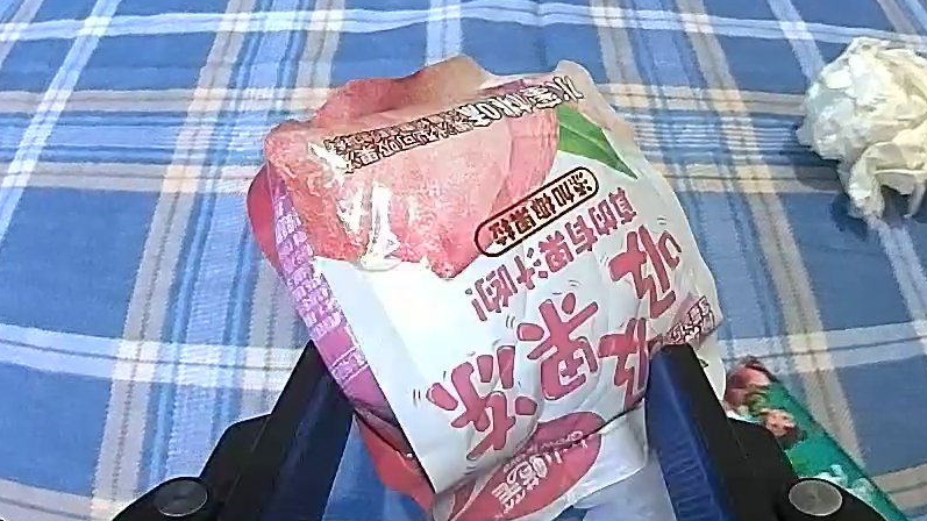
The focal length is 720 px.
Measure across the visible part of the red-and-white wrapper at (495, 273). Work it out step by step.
True size: about 7.7 cm
Opposite edges: (394, 80), (606, 484)
Apparent size = sqrt((606 - 394)^2 + (484 - 80)^2) = 456 px
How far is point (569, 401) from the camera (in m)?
0.10
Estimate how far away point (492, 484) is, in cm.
10.3
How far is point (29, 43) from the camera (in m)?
0.26
